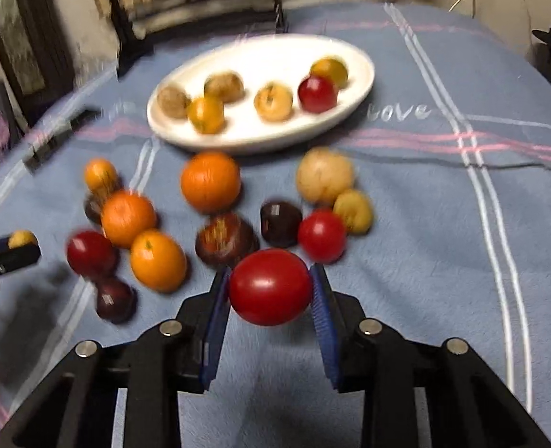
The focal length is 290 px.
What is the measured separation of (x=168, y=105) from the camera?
279 mm

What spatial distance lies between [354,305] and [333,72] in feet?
0.851

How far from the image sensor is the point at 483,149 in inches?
7.93

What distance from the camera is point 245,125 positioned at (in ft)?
0.914

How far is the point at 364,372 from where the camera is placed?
66 mm

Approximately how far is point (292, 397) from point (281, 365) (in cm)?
1.9

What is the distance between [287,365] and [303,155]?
6.53 inches

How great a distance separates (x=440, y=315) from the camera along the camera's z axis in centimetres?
14.5

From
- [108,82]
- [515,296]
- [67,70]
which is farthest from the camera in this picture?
[67,70]

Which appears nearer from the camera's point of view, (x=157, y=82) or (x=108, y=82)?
(x=157, y=82)

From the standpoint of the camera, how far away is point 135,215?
200mm

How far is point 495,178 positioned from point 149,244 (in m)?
0.260

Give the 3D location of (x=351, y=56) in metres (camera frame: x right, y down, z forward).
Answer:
(0.092, -0.196, 0.298)

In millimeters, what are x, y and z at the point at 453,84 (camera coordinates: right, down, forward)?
(209, -157, 267)

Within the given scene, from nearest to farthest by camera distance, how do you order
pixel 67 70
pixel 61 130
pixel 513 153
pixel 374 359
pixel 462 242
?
pixel 374 359 → pixel 462 242 → pixel 513 153 → pixel 61 130 → pixel 67 70

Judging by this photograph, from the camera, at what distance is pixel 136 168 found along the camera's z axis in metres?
0.271

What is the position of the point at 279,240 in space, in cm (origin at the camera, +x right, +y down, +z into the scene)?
(0.3, 1.1, 18.5)

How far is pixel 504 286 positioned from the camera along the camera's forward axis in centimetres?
14.3

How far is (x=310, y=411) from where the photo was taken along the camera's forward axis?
128 mm

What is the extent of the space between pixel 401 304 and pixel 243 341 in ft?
0.305

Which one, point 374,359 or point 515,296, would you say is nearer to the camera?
point 374,359

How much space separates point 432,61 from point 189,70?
0.329 metres

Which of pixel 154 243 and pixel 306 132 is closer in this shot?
pixel 154 243
